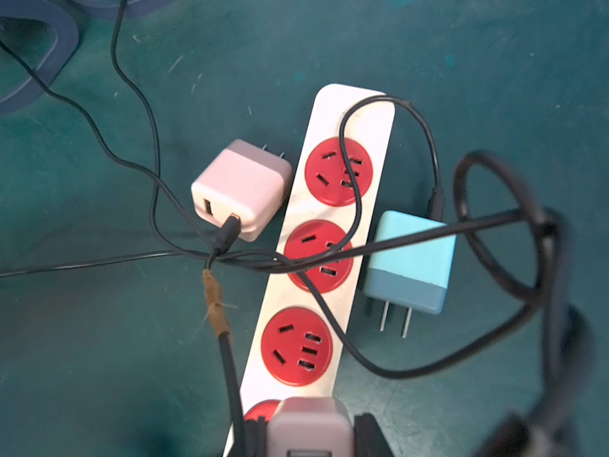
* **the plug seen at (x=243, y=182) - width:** 0.049 m
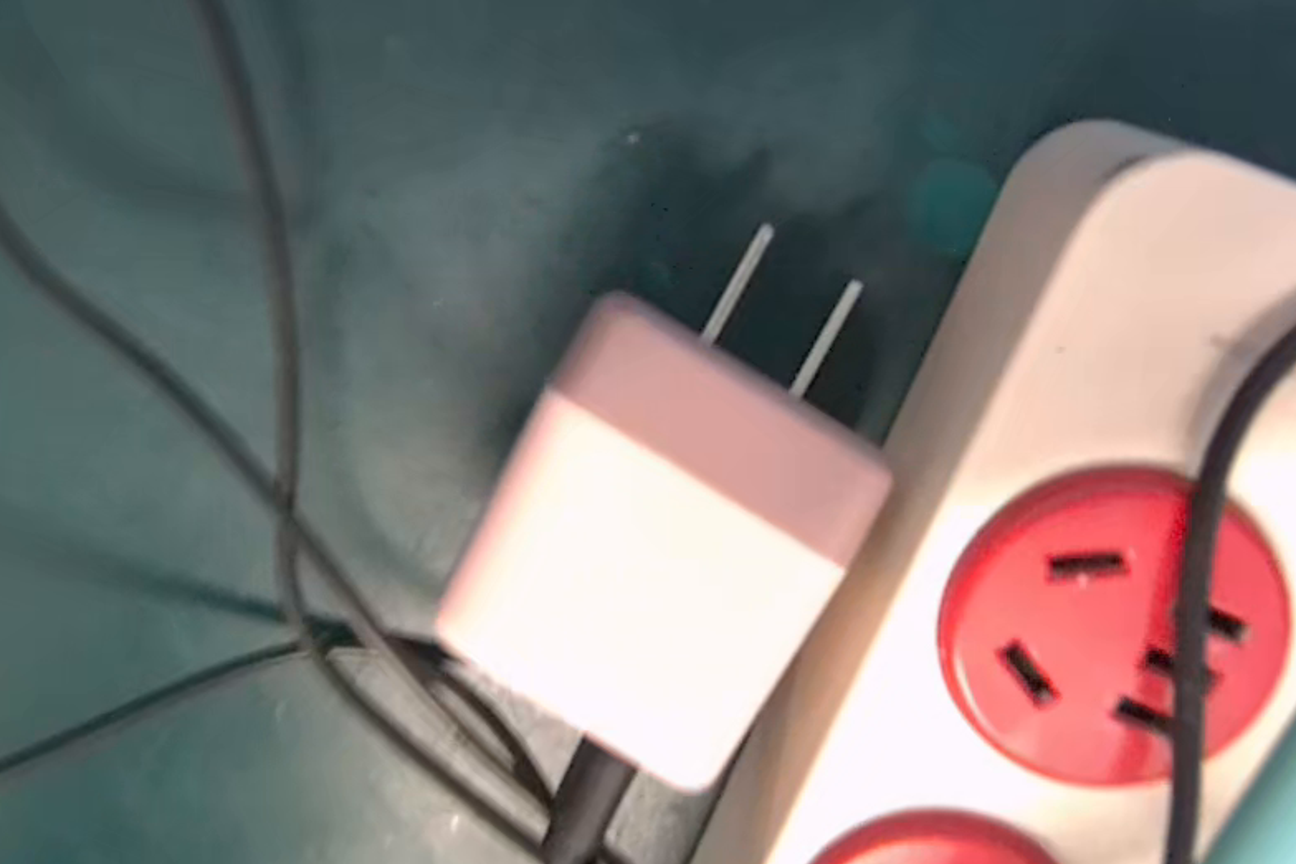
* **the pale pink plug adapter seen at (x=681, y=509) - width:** 0.038 m
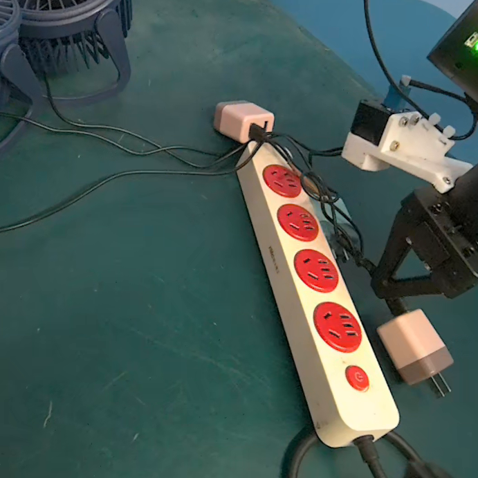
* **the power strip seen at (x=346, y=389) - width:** 0.051 m
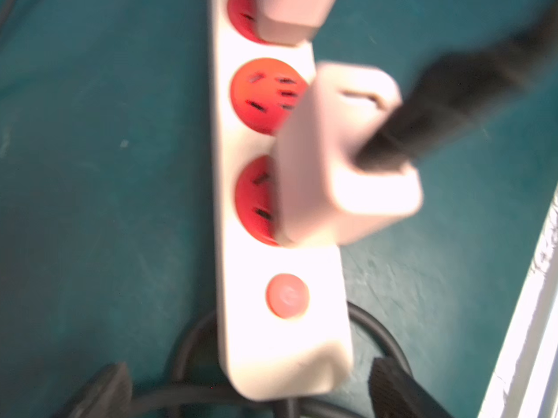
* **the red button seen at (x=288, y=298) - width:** 0.016 m
